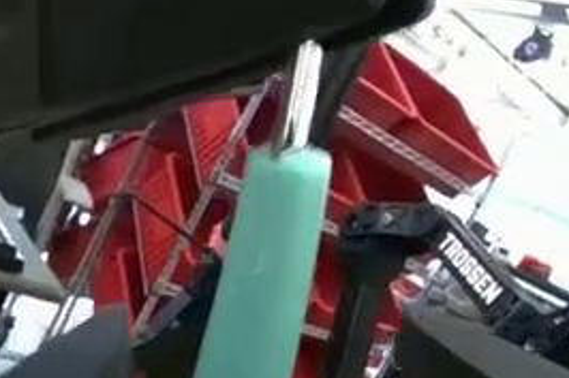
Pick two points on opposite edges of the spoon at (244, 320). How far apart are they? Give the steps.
True size ≈ 1.1 cm
Edges: (213, 312), (299, 334)
Size in the image = √((299 − 213)² + (334 − 312)²) = 89 px
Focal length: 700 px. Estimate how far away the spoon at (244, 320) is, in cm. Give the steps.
Distance = focal length × true size ÷ size in the image = 700 × 1.1 ÷ 89 = 8.7 cm
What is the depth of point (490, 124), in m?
4.560
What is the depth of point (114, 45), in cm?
7.6
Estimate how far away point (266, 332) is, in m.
0.081
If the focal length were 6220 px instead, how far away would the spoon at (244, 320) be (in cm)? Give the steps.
Distance = focal length × true size ÷ size in the image = 6220 × 1.1 ÷ 89 = 76.9 cm
